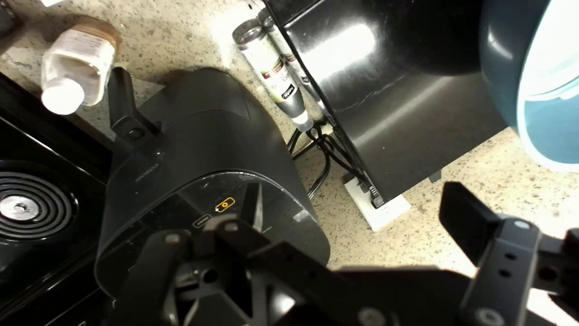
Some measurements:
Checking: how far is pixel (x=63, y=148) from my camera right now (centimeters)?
52.2 cm
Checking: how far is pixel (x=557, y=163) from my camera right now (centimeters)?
30.9 cm
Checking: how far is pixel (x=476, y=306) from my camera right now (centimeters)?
7.2 cm
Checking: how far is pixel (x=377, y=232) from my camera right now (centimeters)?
51.2 cm
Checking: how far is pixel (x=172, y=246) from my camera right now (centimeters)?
10.3 cm
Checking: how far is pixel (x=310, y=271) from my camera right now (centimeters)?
8.7 cm
